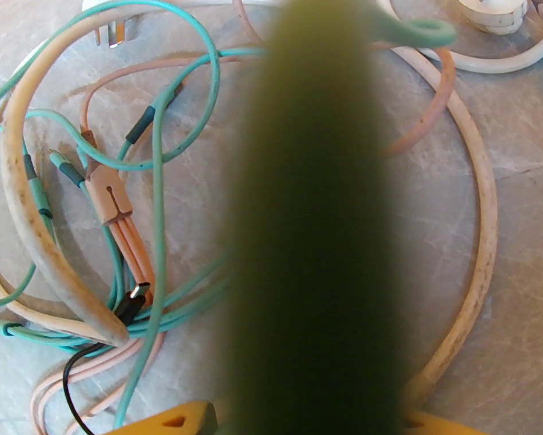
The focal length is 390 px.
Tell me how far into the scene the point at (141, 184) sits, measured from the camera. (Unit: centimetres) 17.1 cm
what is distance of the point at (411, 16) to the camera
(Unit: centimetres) 15.8 cm
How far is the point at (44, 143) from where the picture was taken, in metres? 0.195 m
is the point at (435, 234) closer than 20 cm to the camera Yes
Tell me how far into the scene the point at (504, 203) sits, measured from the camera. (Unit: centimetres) 13.3 cm
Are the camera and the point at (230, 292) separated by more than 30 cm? No
